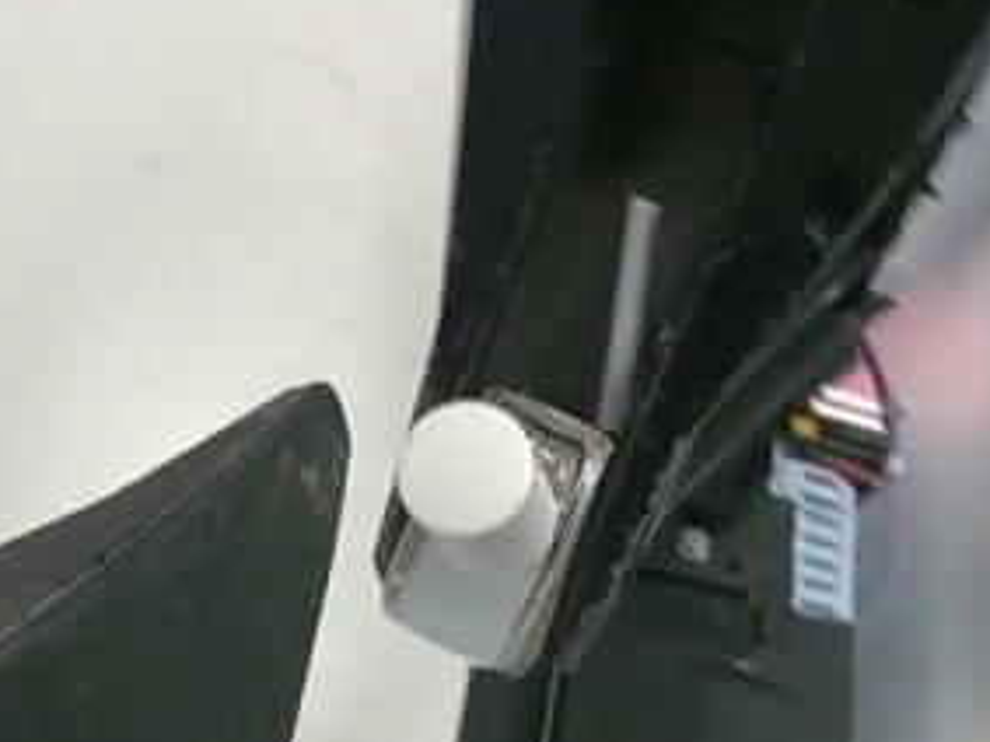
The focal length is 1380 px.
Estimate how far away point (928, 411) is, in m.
0.699
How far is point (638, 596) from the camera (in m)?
0.581
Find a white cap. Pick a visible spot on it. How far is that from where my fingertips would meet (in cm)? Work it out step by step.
Where the fingertips would meet: at (685, 414), depth ≈ 14.9 cm
White cap: at (470, 481), depth ≈ 15.7 cm
Ahead = object depth − fingertip depth = 15.7 − 14.9 = 0.8 cm
Right of the fingertips ≈ -2.5 cm
Down from the fingertips ≈ 0.9 cm
Straight-line distance = √(ahead² + right² + down²) = √(0.8² + (-2.5)² + 0.9²) = 2.8 cm
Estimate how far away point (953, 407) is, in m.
0.707
